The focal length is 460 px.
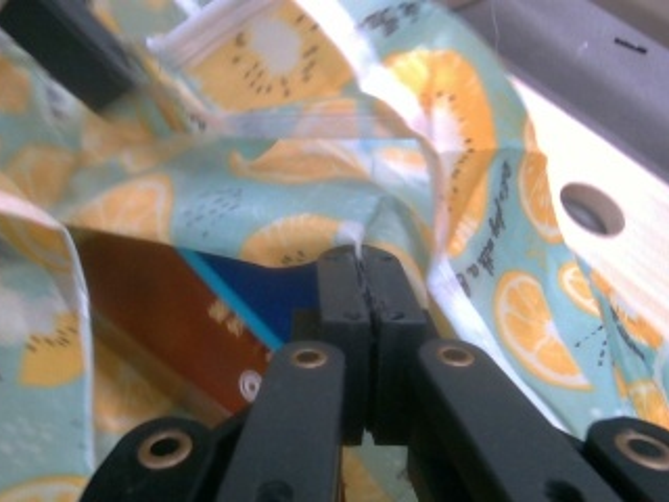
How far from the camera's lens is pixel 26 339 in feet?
0.379

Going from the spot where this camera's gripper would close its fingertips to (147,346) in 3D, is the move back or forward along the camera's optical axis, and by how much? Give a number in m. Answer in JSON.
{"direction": "forward", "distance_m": 0.044}

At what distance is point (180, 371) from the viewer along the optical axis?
15.8cm

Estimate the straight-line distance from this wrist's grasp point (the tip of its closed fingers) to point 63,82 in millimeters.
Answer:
98

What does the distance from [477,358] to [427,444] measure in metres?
0.016

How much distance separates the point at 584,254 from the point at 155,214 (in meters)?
0.281

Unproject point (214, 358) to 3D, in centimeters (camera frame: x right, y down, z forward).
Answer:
(-4.1, 3.6, 15.1)

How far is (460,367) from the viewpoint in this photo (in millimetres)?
69

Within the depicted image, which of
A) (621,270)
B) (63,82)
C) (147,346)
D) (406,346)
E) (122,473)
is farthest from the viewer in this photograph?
(621,270)

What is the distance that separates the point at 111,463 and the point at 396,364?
0.152ft

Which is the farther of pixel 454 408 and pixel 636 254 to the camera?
pixel 636 254

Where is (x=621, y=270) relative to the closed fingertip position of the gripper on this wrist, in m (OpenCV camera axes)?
(0.187, 0.007, 0.197)

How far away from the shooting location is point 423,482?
7.2cm

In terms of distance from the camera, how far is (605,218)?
1.156 ft

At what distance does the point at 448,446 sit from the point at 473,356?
0.052 feet

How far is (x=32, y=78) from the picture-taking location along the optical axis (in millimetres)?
153

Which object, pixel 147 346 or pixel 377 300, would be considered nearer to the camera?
pixel 377 300

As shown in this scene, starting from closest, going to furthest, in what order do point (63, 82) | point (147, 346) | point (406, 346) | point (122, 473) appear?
point (122, 473), point (406, 346), point (63, 82), point (147, 346)

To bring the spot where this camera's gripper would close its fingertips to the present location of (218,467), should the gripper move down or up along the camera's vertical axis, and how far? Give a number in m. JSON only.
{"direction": "down", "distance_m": 0.021}

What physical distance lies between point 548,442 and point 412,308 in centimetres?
3.3

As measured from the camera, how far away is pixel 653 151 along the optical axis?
1541 mm

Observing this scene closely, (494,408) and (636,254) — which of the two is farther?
(636,254)

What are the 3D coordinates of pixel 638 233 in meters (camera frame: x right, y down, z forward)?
(0.217, -0.013, 0.334)

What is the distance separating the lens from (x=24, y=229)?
117mm

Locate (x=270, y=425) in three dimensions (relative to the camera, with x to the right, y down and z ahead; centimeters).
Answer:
(-0.8, 2.2, 5.6)

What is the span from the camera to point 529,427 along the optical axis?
5.7 cm
